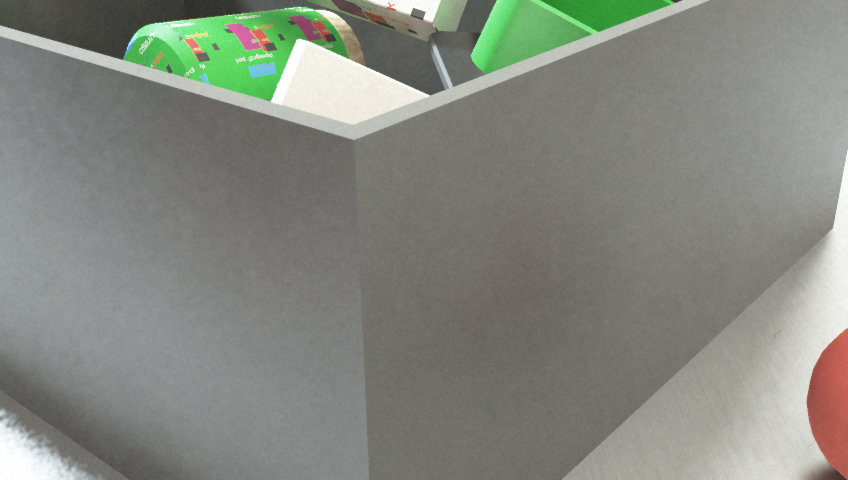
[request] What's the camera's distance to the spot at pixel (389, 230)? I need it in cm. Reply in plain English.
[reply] It's 25.8 centimetres away.
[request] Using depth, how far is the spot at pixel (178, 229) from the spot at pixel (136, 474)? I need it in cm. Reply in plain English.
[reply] ~12.8 centimetres
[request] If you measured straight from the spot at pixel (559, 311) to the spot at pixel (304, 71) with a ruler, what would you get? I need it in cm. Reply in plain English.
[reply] I'd say 12.7 centimetres.
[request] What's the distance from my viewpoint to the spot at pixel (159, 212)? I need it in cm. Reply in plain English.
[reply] Depth: 30.6 centimetres.
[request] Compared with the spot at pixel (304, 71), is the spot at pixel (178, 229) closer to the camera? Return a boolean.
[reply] True
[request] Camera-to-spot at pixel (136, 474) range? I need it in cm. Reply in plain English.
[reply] Roughly 38.2 centimetres.
